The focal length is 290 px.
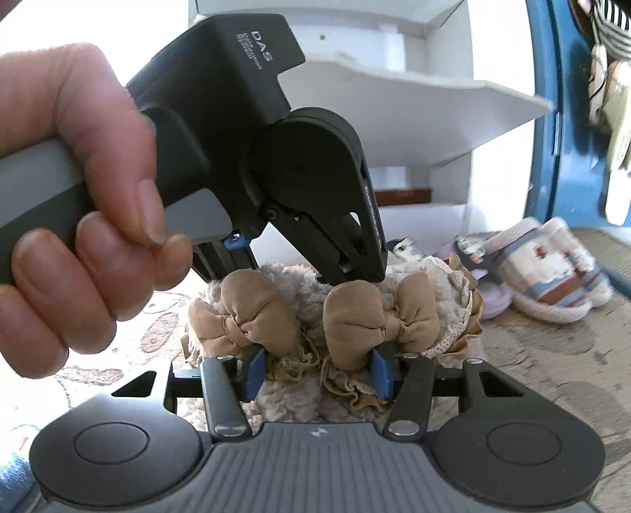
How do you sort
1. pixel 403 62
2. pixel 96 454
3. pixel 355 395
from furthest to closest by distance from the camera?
pixel 403 62, pixel 355 395, pixel 96 454

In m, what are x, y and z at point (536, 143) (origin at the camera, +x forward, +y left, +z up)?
(0.518, -0.526, 0.320)

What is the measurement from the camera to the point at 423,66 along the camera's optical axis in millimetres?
508

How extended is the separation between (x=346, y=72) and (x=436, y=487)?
29.8cm

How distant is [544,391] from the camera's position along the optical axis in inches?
9.65

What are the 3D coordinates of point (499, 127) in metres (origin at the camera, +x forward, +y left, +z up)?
(0.343, -0.273, 0.223)

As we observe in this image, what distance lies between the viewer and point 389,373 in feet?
0.32

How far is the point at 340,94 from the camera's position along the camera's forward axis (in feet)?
0.92

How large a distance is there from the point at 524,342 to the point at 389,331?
30.8 cm

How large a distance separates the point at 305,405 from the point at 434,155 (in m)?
0.52

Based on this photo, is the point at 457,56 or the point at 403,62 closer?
the point at 457,56

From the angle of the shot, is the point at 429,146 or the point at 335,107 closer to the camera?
the point at 335,107

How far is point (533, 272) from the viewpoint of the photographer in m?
0.34

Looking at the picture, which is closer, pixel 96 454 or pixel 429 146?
pixel 96 454

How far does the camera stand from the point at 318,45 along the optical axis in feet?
1.49

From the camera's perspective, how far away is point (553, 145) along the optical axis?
515mm

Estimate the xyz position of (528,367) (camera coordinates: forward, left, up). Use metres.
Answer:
(0.279, -0.253, -0.110)

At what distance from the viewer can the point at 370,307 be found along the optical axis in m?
0.12

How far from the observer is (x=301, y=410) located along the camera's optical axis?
0.13m

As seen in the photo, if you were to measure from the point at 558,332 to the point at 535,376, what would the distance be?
11.0 cm

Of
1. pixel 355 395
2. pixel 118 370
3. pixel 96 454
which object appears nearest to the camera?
pixel 96 454

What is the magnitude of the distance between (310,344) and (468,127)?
1.325ft

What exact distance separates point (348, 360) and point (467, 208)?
0.53 meters
